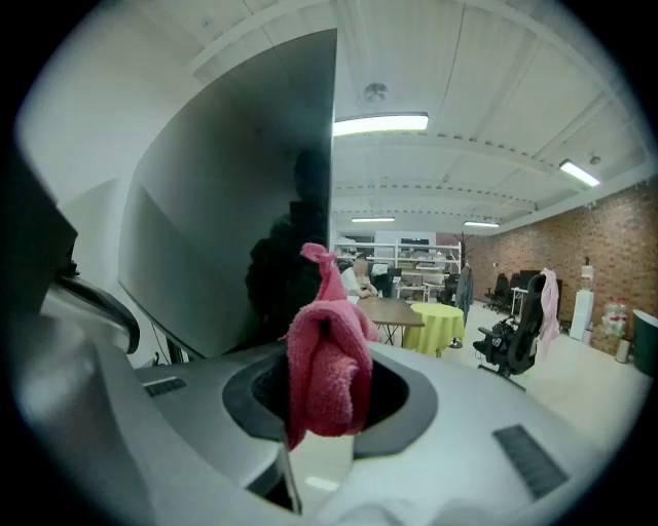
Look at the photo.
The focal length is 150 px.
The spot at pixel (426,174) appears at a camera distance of 2.351 m.
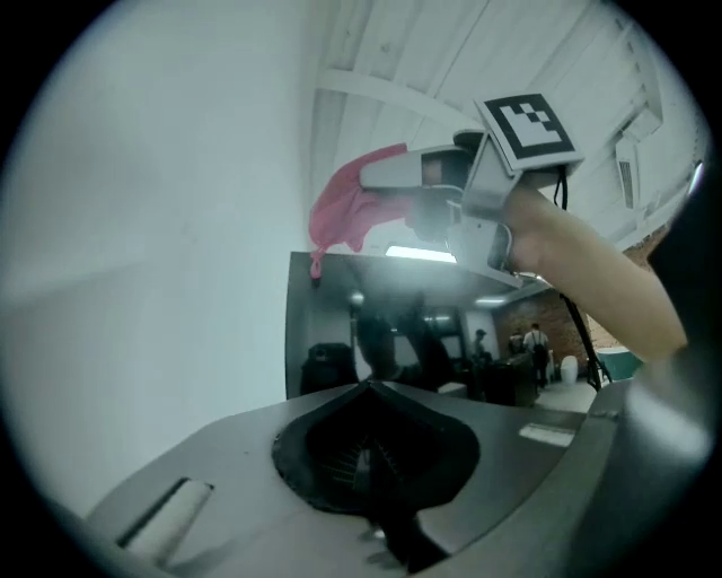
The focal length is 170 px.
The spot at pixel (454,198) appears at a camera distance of 0.117 m.
